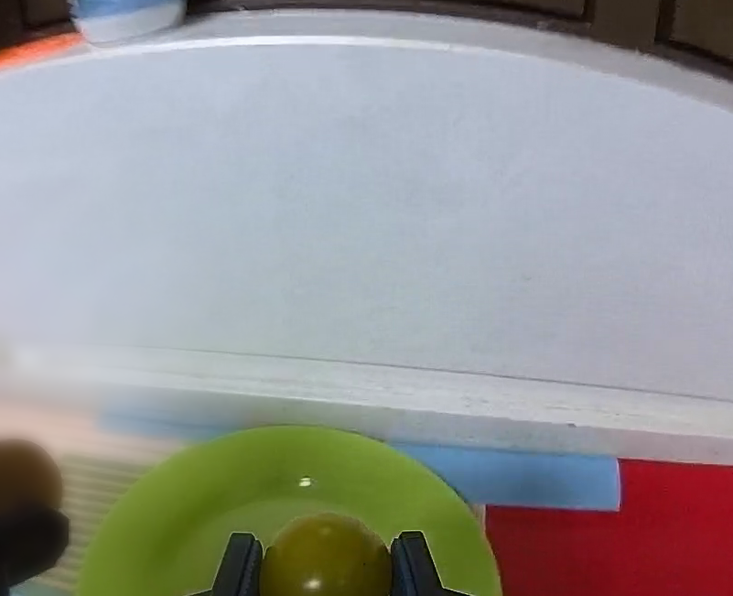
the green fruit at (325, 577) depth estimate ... 10 cm
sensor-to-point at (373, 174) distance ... 27 cm
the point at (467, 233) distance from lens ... 28 cm
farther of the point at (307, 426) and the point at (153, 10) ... the point at (307, 426)
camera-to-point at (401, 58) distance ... 23 cm
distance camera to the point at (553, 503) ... 31 cm
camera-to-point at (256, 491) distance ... 30 cm
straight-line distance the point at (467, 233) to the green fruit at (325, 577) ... 21 cm
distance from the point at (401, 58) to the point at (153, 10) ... 12 cm
